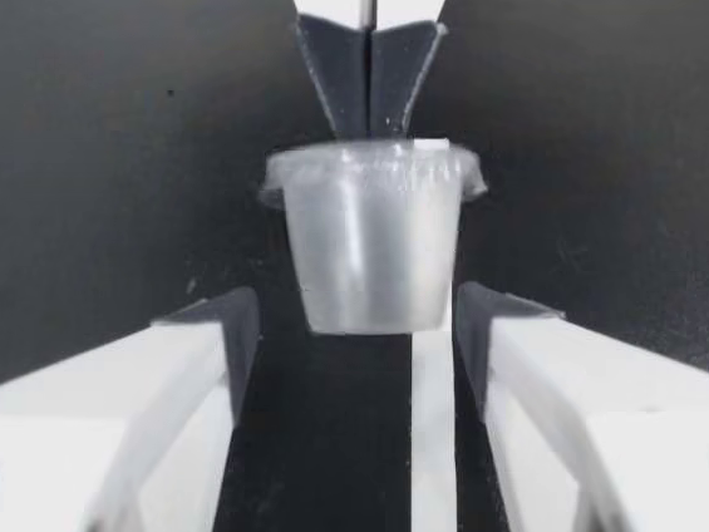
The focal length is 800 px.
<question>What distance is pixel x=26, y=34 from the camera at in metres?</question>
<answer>0.206 metres.</answer>
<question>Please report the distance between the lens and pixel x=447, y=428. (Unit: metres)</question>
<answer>0.159 metres.</answer>
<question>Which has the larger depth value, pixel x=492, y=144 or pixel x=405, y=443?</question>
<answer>Pixel x=492, y=144.</answer>
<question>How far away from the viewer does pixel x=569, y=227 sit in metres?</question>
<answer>0.175 metres.</answer>
